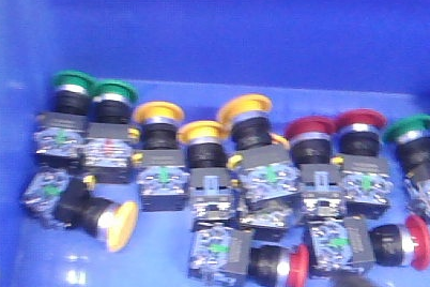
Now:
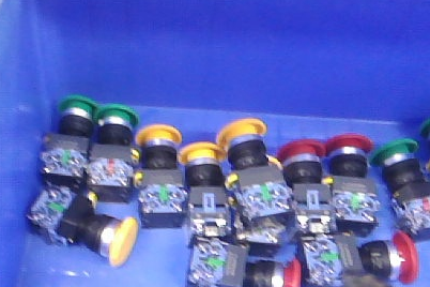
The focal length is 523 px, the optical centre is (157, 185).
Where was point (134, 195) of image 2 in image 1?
[133, 176]
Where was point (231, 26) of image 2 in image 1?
out of view
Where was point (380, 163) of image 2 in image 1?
[393, 140]
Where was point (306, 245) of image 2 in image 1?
[314, 230]
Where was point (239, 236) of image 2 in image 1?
[243, 219]
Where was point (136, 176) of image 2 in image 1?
[135, 156]
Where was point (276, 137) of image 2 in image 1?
[284, 112]
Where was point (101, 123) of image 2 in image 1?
[98, 100]
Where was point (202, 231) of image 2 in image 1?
[205, 215]
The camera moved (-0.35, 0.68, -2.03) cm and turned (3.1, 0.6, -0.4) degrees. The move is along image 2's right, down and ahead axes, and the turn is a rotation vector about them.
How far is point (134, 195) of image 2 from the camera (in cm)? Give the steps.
In image 1: (133, 176)
Lens distortion: small
Without the rotation = (133, 176) rotated by (-3.1, -0.6, 0.4) degrees = (127, 204)
Shift in y = 204 - 195 = 9 px, too small to triangulate
Depth ≈ 42.2 cm
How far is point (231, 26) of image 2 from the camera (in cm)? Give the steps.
In image 1: out of view, so can't triangulate
Depth ≈ 39.3 cm
